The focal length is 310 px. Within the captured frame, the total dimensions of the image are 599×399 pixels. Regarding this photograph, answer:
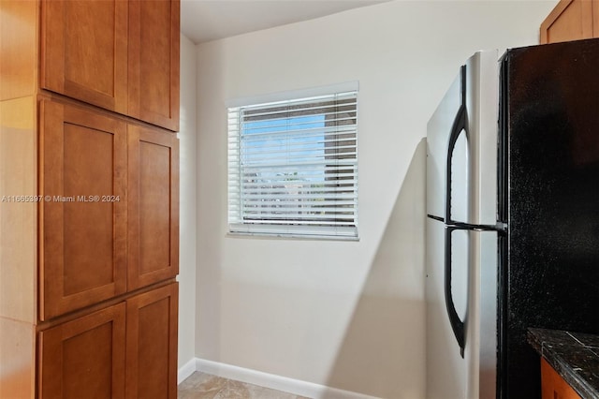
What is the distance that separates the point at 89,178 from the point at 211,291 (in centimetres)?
148

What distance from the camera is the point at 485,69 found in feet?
3.06

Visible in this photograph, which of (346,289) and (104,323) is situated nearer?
(104,323)

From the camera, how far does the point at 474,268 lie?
94cm

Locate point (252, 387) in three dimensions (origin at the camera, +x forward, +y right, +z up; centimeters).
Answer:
(223, -34, -137)

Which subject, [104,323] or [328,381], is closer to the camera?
[104,323]

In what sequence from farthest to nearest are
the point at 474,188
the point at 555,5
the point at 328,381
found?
the point at 328,381 → the point at 555,5 → the point at 474,188

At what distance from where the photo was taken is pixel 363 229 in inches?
79.0

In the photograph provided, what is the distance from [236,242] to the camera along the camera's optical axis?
234 cm

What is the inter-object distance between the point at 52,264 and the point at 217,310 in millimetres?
1513

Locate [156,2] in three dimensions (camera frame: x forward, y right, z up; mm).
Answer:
(1487, -691, 954)

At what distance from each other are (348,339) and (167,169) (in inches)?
60.9

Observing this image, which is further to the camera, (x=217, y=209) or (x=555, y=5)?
(x=217, y=209)

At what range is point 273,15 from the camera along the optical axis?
2.08 meters

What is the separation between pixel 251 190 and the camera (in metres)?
2.31

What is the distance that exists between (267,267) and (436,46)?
5.96 ft

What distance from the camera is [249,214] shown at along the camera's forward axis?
2.32 meters

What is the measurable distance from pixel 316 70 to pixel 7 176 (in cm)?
174

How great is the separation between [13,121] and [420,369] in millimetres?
2305

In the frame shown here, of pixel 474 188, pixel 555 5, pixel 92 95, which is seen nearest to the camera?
pixel 474 188

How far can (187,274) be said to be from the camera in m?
2.38

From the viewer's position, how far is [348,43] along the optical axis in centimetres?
204

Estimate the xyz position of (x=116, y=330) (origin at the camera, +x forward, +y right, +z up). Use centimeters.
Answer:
(129, -77, -55)
